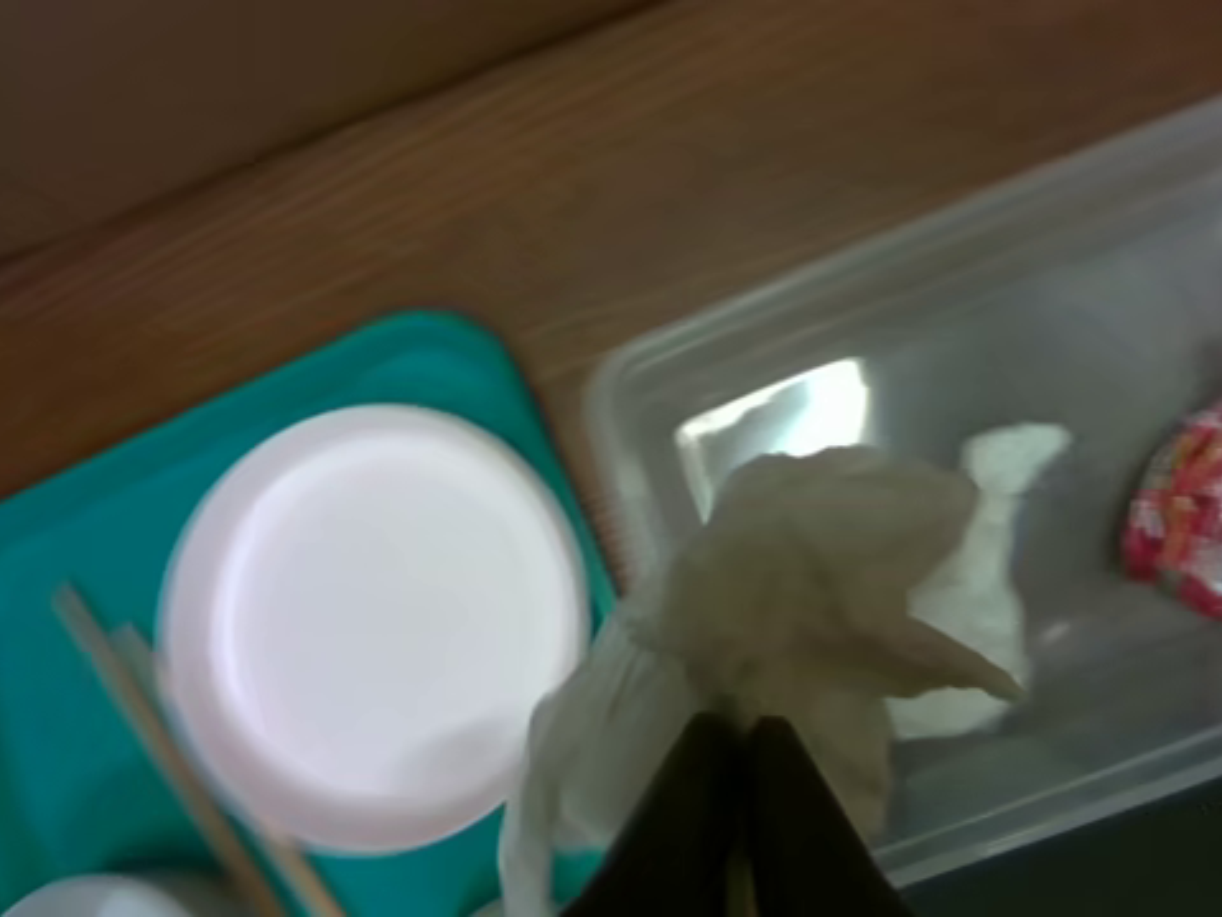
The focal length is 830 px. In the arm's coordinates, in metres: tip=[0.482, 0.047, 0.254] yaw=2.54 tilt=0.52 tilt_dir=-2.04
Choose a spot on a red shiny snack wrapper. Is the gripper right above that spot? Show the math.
Red shiny snack wrapper: pixel (1205, 536)
Where the gripper would land: (781, 587)
Offset right in the image ≈ 0.164 m
Offset up in the image ≈ 0.024 m
Image right, in the arm's axes = (cos(yaw), sin(yaw)) = (cos(2.54), sin(2.54)) = (-0.824, 0.566)
Image up, in the arm's axes = (-sin(yaw), cos(yaw)) = (-0.566, -0.824)
Move = offset right × image right + offset up × image up = 0.164 × (-0.824, 0.566) + 0.024 × (-0.566, -0.824) = (-0.149, 0.073) m
New position = tip + move = (0.482, 0.047) + (-0.149, 0.073) = (0.333, 0.120) m
Distance to move = √((-0.149)² + 0.073²) = 0.166 m
Lined up (within 0.02 m)? 0.166 ≥ 0.02, so no
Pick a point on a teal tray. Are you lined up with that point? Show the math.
Teal tray: pixel (62, 798)
Where the gripper would land: (781, 587)
Offset right in the image ≈ -0.331 m
Offset up in the image ≈ -0.102 m
Image right, in the arm's axes = (cos(yaw), sin(yaw)) = (cos(2.54), sin(2.54)) = (-0.824, 0.566)
Image up, in the arm's axes = (-sin(yaw), cos(yaw)) = (-0.566, -0.824)
Move = offset right × image right + offset up × image up = -0.331 × (-0.824, 0.566) + (-0.102) × (-0.566, -0.824) = (0.330, -0.103) m
New position = tip + move = (0.482, 0.047) + (0.330, -0.103) = (0.812, -0.056) m
Distance to move = √(0.330² + (-0.103)²) = 0.346 m
Lined up (within 0.02 m)? 0.346 ≥ 0.02, so no
